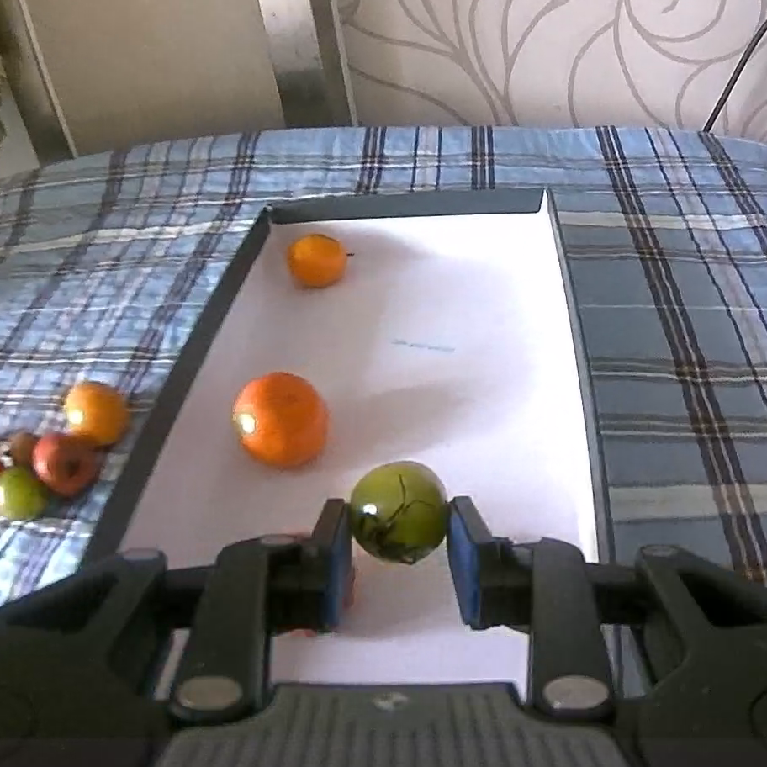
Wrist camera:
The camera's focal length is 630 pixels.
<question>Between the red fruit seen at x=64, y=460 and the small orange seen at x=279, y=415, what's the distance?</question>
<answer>Looks like 11.8 cm.</answer>
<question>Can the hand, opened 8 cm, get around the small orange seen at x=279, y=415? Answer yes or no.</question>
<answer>yes</answer>
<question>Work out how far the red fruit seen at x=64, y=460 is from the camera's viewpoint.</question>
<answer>I'd estimate 26.9 cm.</answer>
